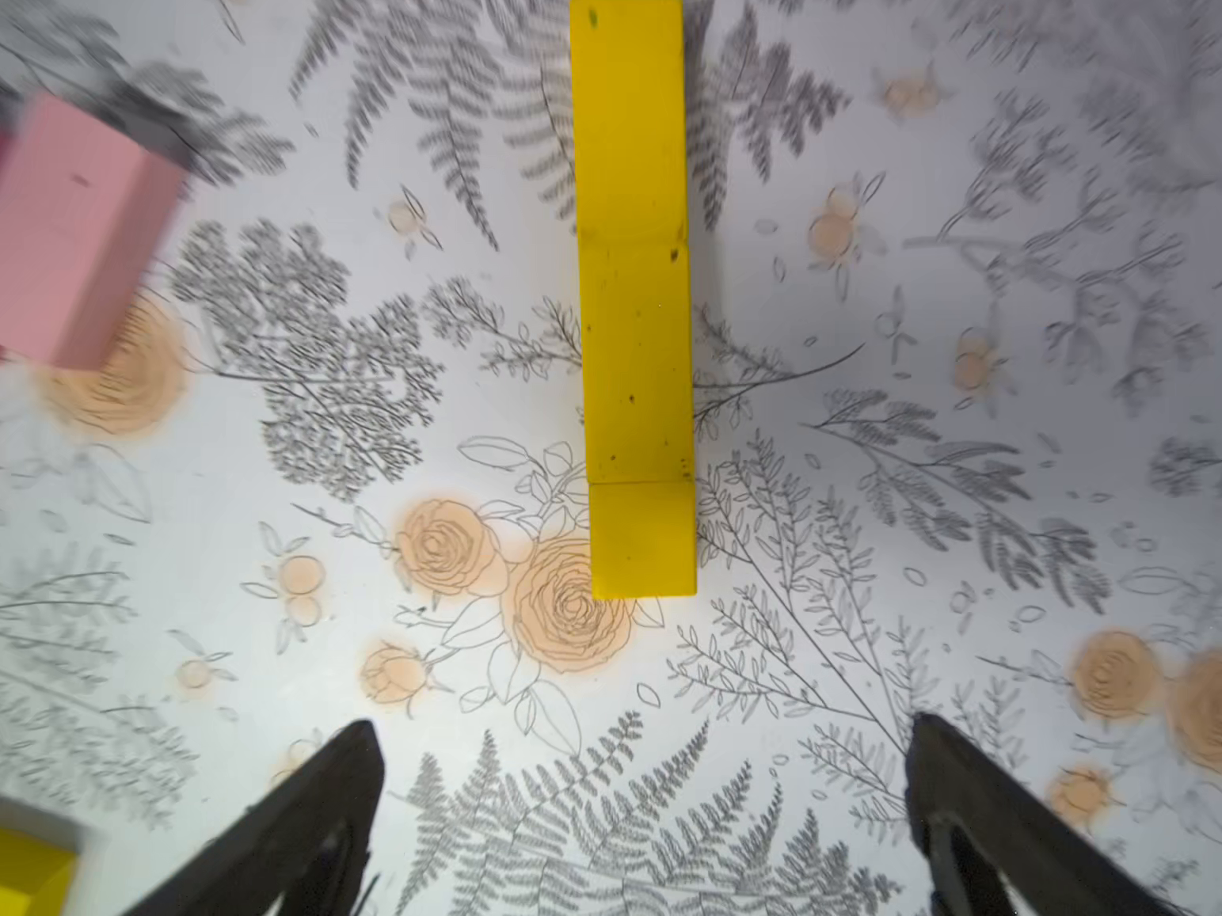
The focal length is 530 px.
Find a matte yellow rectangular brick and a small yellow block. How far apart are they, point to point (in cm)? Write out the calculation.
Matte yellow rectangular brick: pixel (624, 27), depth ≈ 14.0 cm
Small yellow block: pixel (640, 515), depth ≈ 14.7 cm
Difference in the image plane ≈ 12.1 cm
Depth difference = 14.7 - 14.0 = 0.7 cm
Straight-line distance = sqrt(difference in the image plane^2 + depth difference^2) = sqrt(12.1^2 + 0.7^2) = 12.1 cm
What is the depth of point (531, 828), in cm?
16.6
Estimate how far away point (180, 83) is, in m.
0.150
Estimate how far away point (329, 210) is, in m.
0.154
